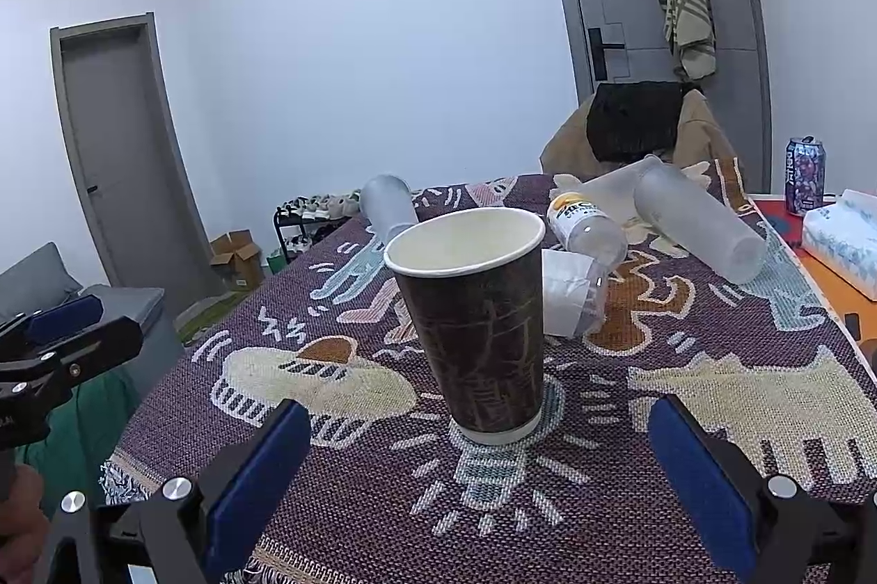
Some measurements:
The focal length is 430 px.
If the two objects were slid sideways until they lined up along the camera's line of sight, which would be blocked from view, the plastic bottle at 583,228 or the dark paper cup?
the plastic bottle
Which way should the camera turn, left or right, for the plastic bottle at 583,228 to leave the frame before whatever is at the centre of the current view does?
left
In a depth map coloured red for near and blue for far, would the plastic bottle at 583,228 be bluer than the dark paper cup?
yes
